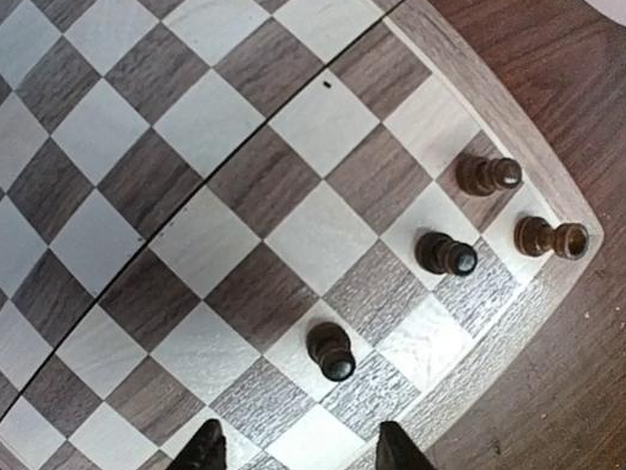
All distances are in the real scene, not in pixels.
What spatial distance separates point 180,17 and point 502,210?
0.486 ft

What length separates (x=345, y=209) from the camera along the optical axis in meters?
0.145

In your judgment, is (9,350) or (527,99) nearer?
(9,350)

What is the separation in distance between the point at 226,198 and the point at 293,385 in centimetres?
7.4

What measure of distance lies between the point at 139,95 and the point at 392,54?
97 mm

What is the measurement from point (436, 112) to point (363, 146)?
0.033 metres

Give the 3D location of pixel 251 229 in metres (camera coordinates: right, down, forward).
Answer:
(-0.022, -0.002, 0.142)

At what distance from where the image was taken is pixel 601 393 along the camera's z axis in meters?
0.196

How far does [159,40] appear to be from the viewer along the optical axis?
134 mm

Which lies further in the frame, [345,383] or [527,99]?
[527,99]

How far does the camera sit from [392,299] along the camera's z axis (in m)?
0.150

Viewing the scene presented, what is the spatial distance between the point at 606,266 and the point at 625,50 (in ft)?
0.452

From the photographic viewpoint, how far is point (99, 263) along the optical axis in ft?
0.446

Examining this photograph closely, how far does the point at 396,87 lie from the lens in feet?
0.475

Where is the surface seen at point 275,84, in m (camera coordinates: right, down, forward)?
(-0.013, -0.054, 0.140)

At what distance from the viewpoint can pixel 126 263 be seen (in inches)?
5.40

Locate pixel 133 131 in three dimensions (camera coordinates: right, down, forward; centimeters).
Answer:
(-6.5, -3.8, 13.5)

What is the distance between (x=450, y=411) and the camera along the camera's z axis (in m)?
0.157

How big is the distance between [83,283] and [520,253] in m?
0.175

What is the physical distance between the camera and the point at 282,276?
0.473 ft

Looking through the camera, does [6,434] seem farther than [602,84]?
No
